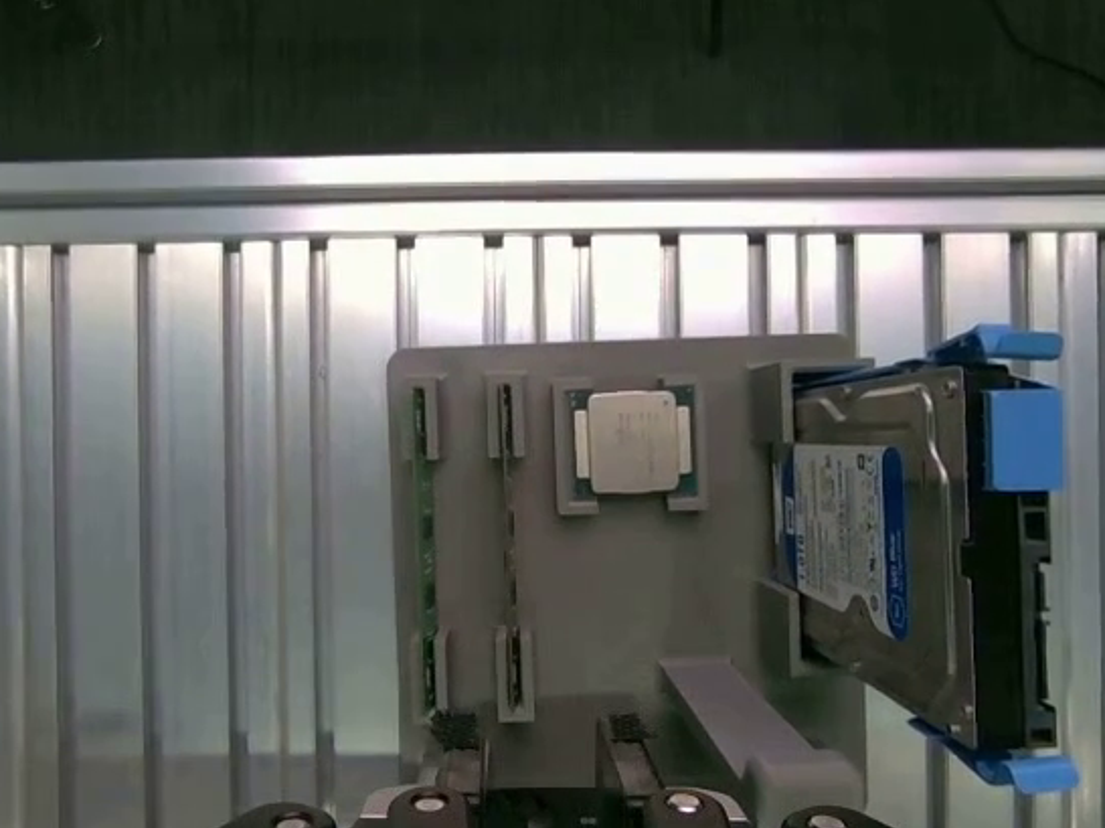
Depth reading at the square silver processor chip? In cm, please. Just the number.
33.9
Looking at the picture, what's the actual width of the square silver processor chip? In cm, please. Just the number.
3.8
